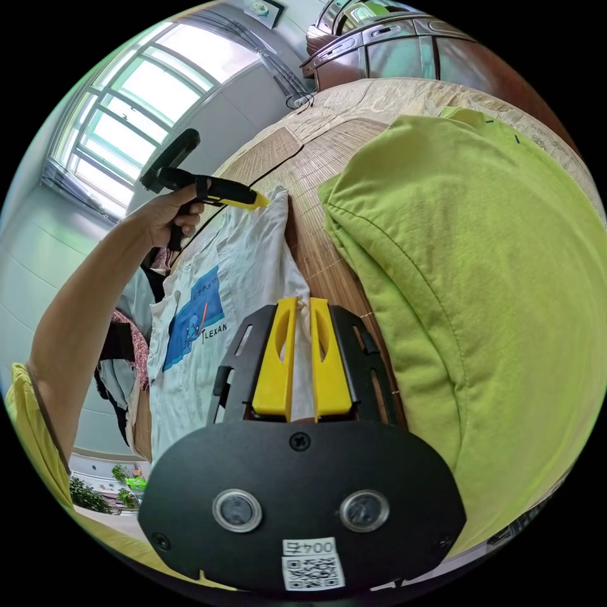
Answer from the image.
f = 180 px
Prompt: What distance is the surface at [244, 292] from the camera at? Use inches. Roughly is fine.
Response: The depth is 10 inches.

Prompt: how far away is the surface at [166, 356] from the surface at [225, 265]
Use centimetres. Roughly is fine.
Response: It's about 30 centimetres.

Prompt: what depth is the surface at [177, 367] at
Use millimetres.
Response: Roughly 318 millimetres.

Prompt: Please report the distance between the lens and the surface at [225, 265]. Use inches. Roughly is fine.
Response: 13 inches from the camera.

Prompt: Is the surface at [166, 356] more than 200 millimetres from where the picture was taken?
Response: Yep.

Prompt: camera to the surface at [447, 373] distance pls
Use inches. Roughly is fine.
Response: Its depth is about 3 inches.

